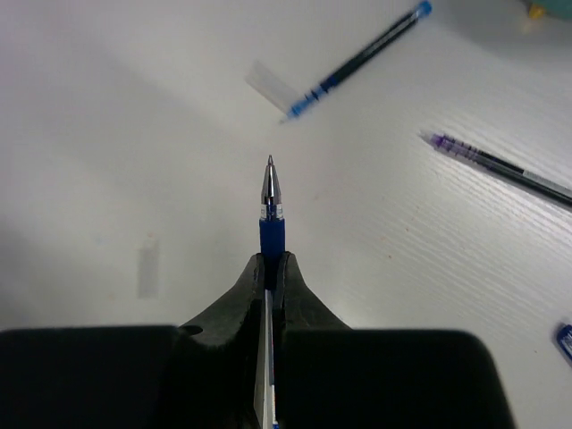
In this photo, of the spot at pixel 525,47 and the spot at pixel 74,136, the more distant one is the spot at pixel 74,136.
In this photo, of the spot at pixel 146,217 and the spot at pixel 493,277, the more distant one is the spot at pixel 146,217.
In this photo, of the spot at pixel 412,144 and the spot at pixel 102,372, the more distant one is the spot at pixel 412,144.
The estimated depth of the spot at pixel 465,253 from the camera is 22.6 centimeters.
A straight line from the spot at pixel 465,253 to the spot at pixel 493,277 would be 2.3 centimeters long.
